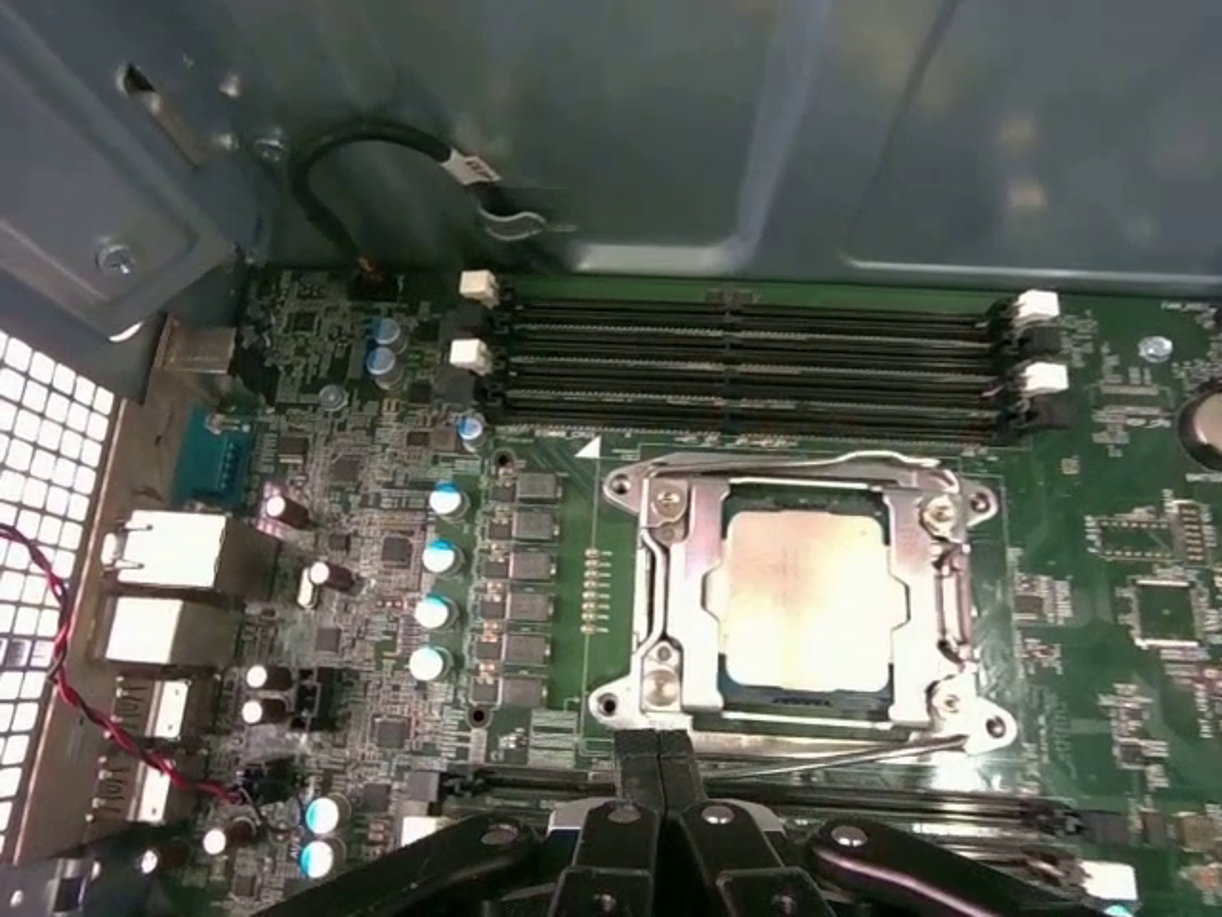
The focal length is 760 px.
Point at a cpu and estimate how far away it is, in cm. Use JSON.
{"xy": [812, 595], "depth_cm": 18.5}
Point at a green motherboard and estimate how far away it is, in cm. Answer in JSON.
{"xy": [1127, 518], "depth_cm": 19.6}
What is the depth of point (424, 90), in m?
0.159
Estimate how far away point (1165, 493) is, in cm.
19.7
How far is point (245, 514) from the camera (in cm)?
20.2
